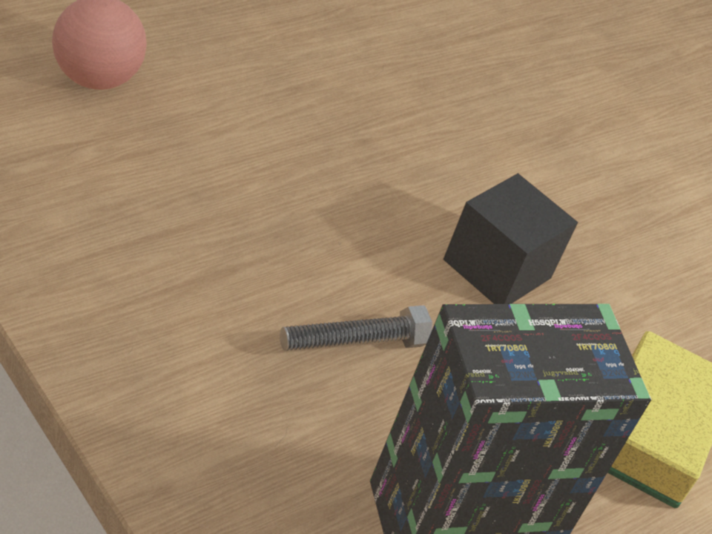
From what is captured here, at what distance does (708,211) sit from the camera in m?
1.11

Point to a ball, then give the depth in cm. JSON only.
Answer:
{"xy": [99, 43], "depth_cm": 98.9}

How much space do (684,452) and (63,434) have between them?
376mm

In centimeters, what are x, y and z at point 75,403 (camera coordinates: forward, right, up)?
(83.7, -16.5, -8.0)

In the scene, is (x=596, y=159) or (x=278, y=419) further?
(x=596, y=159)

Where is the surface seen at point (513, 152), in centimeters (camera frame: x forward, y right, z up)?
(110.1, 12.2, 8.9)

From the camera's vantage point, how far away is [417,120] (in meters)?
1.10

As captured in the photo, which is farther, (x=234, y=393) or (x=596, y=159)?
(x=596, y=159)

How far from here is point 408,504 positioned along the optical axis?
2.575ft

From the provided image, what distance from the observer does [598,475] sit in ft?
2.52

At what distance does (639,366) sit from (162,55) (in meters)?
0.43

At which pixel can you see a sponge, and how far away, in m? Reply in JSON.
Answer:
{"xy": [668, 422], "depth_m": 0.891}

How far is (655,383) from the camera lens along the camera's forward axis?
912mm

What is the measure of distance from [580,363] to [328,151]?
37.2 cm

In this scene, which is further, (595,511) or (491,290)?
(491,290)

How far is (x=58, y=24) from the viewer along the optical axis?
1.00 meters

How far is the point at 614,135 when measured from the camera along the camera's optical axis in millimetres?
1147

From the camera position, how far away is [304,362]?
2.958 feet

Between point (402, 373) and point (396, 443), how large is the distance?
0.379 feet
